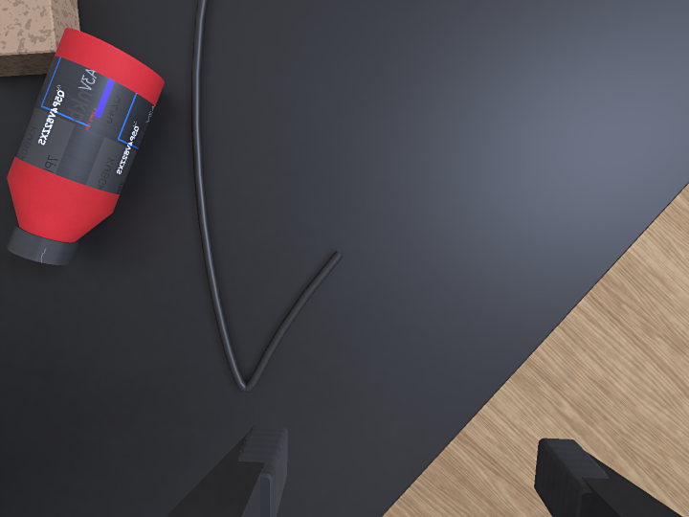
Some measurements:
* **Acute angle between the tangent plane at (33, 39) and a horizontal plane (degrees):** 0°
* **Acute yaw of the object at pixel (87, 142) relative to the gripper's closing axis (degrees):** 69°
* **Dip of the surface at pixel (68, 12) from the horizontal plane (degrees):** 90°
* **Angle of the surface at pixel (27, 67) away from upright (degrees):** 0°
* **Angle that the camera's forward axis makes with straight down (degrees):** 4°
